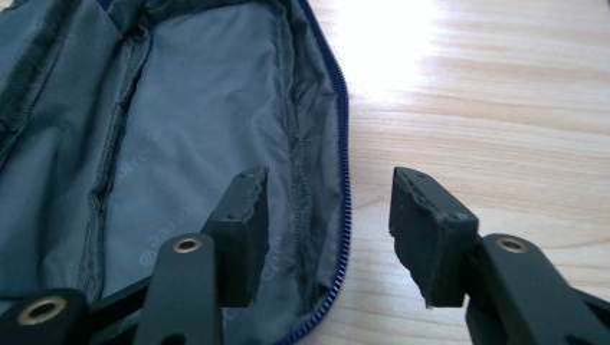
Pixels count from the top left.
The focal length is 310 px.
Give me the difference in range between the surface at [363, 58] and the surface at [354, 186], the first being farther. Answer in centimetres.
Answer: about 4.3 centimetres
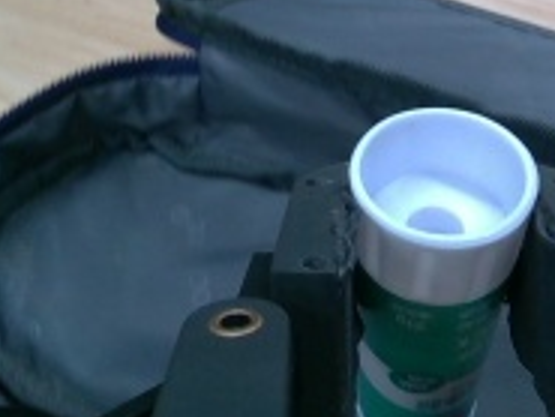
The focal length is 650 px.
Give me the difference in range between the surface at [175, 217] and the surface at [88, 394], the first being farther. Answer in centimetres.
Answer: about 4.0 centimetres
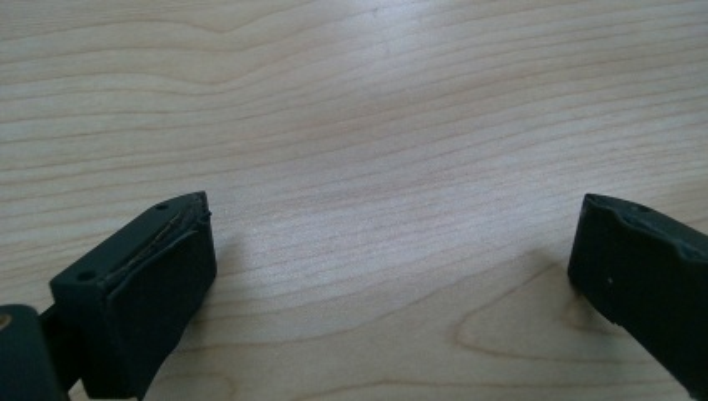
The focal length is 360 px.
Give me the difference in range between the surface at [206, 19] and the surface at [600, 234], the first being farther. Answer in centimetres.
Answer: about 6.0 centimetres
